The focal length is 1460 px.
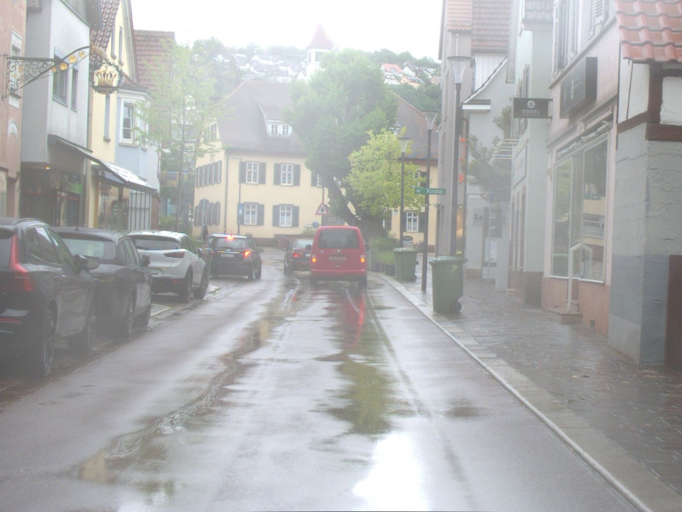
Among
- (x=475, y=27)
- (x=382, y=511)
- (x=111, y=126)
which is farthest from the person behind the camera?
(x=475, y=27)

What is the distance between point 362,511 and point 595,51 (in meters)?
18.5

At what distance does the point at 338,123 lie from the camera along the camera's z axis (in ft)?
228

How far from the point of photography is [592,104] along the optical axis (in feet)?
79.4

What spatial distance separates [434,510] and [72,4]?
33732mm

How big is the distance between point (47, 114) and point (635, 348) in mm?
24148

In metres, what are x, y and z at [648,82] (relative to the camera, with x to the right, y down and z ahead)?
(3.82, -2.14, 18.11)

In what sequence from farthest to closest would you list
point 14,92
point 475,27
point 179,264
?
point 475,27, point 14,92, point 179,264

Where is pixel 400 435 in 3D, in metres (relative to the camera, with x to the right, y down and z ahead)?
(0.45, 1.35, 11.12)

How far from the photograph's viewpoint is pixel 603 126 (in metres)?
23.6

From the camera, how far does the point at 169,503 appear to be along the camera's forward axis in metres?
8.28

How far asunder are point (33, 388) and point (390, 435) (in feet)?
16.1

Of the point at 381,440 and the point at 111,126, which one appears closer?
the point at 381,440

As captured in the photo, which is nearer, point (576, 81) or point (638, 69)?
point (638, 69)

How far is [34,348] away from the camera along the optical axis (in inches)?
585

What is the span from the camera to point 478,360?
1805 centimetres

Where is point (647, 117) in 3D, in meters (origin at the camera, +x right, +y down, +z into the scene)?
(3.82, -1.72, 18.11)

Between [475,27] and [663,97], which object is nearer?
[663,97]

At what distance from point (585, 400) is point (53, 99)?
2824cm

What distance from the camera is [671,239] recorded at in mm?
17190

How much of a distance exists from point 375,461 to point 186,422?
249 cm

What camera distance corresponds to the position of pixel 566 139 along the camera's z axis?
2886 cm

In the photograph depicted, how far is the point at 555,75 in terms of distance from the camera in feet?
109
